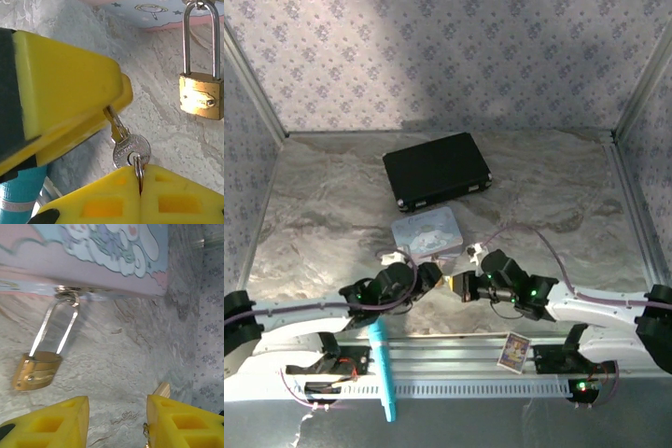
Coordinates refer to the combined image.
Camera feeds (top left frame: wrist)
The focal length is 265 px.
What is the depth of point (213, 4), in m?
0.148
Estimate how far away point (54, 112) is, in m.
0.071
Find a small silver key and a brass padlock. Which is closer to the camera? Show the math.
Small silver key: pixel (132, 151), depth ~ 9.6 cm
Brass padlock: pixel (201, 95), depth ~ 16.4 cm
Compare the depths: 9.6 < 16.4
Answer: small silver key
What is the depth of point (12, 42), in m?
0.067
